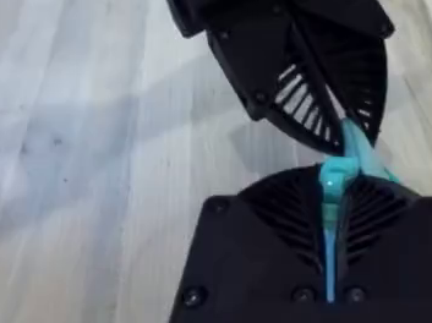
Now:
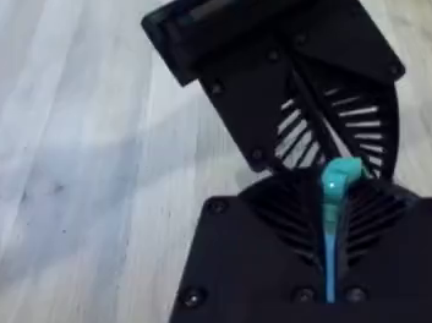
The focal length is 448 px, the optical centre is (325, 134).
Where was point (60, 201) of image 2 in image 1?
[59, 153]
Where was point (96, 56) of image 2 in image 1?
[88, 21]
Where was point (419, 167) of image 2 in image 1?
[404, 125]
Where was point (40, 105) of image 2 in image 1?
[35, 66]
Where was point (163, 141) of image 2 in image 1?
[160, 99]
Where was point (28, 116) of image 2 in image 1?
[23, 76]
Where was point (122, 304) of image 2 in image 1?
[127, 243]
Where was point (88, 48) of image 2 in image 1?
[81, 13]
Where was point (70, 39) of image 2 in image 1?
[61, 5]
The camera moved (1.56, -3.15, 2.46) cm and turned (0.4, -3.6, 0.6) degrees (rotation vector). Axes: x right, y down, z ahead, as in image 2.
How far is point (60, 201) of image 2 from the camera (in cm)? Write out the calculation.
Match in image 1: (59, 153)
Lens distortion: small
With the camera's turn undone = (59, 153) rotated by (-0.4, 3.6, -0.6) degrees = (96, 158)
Disparity in y = 158 − 201 = -43 px
Pixels from centre = 158 − 134 = 24 px
Depth = (focal length × move down − pixels from centre × move ahead) / disparity = (448 × (-3.15) − 24 × 2.46) / (-43) = (-1411.2 − 59.04) / (-43) = -1470.24 / (-43) = 34.2 cm
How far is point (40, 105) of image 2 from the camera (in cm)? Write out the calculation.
Match in image 1: (35, 66)
Lens distortion: small
With the camera's turn undone = (35, 66) rotated by (-0.4, 3.6, -0.6) degrees = (73, 74)
Disparity in x = 73 − 40 = 33 px
Pixels from centre = 73 − 325 = -252 px
Depth = (focal length × move right − pixels from centre × move ahead) / disparity = (448 × 1.56 − (-252) × 2.46) / 33 = (698.88 − (-619.92)) / 33 = 1318.8 / 33 = 40.0 cm
